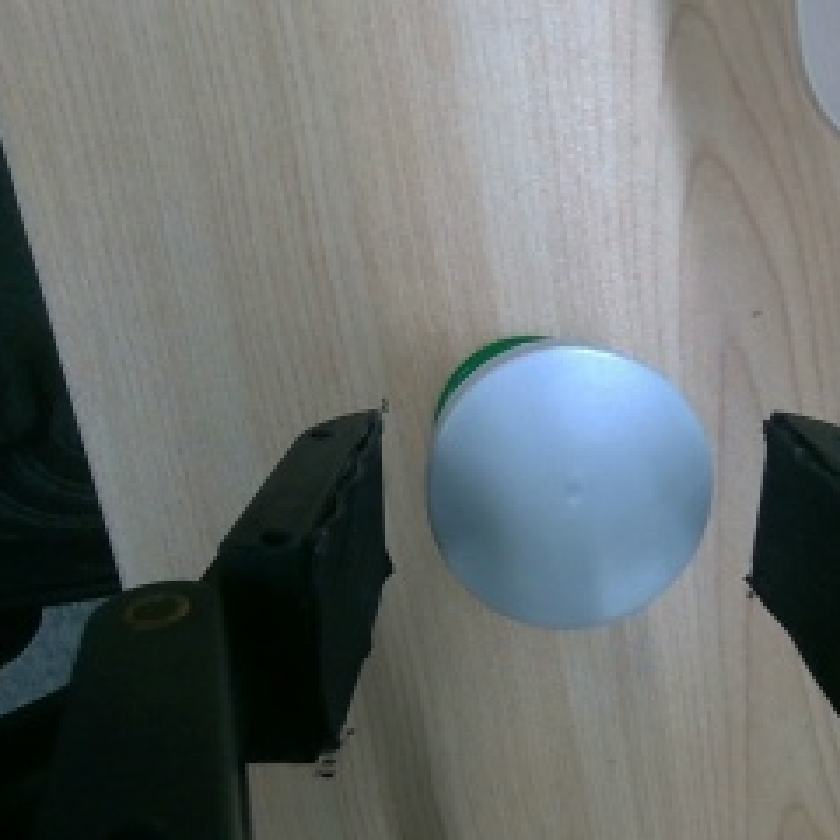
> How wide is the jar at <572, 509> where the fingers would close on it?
Looks like 3.3 cm.
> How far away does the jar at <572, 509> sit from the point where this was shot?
About 8.8 cm.
